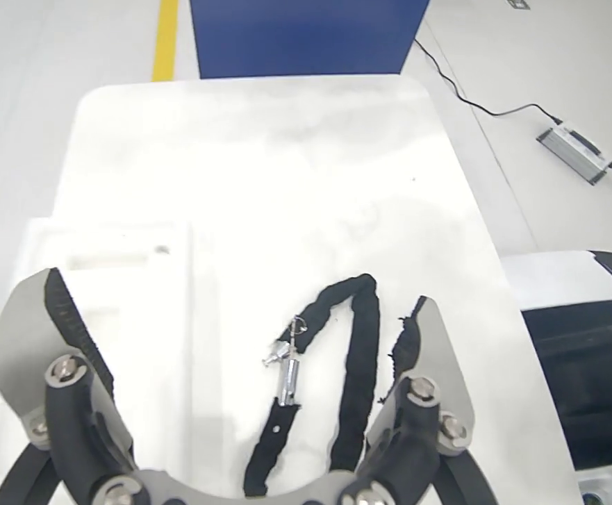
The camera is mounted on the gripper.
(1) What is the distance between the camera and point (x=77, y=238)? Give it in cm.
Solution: Point (x=77, y=238) is at a depth of 36.3 cm.
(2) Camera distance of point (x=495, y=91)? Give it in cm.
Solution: Point (x=495, y=91) lies at roughly 172.7 cm from the camera.
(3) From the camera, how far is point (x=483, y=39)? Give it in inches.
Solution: The distance from the camera to point (x=483, y=39) is 76.2 in.
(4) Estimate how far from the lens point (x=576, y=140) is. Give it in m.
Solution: Point (x=576, y=140) has a depth from the camera of 1.516 m.
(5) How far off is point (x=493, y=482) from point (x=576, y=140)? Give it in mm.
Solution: Point (x=493, y=482) lies at a distance from point (x=576, y=140) of about 1627 mm.
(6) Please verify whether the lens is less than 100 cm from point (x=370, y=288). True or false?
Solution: True
